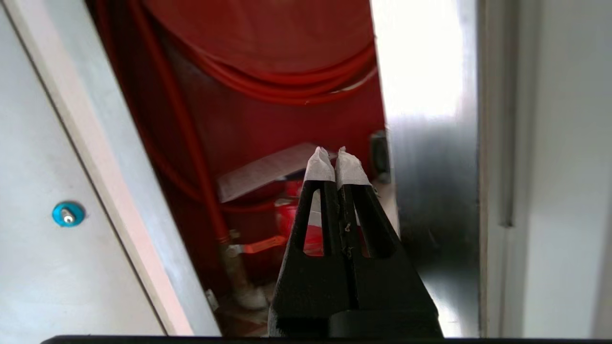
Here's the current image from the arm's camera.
Query: Which of the spot at pixel (125,34) and the spot at pixel (213,141) is the camera farther from?
Result: The spot at pixel (213,141)
Query: Which lies at the greater depth: the spot at pixel (33,292) or the spot at pixel (286,23)?
Result: The spot at pixel (33,292)
Query: Depth check: which is nearer the camera, the spot at pixel (31,21) or the spot at pixel (79,326)?
Result: The spot at pixel (31,21)
Query: Find the real distance, not the image one, between the spot at pixel (213,141) and the spot at pixel (570,238). (in centimetres)
Result: 68 cm
